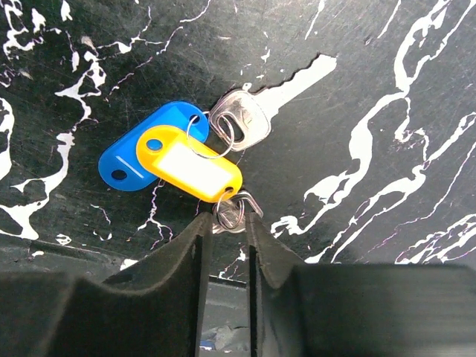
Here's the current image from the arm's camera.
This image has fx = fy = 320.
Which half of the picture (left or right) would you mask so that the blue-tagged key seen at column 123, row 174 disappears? left
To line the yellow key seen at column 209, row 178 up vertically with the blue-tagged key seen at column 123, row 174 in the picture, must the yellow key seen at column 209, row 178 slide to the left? yes
